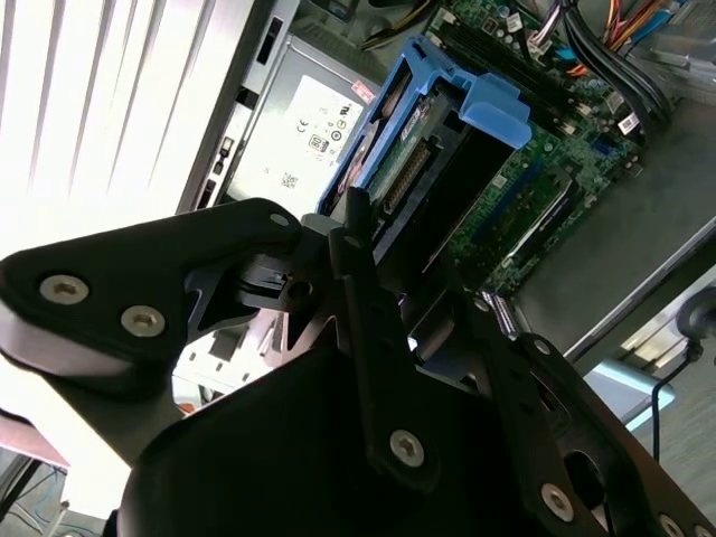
How much is the distance from the disk at (x=442, y=168) to the spot at (x=55, y=165)? Answer in mm. Digits only.
503
Quick one: depth of the disk at (x=442, y=168)? Answer in mm. Digits only.
127
Which sits in front relative to the camera, the spot at (x=83, y=167) or the spot at (x=161, y=261)?
spot at (x=161, y=261)
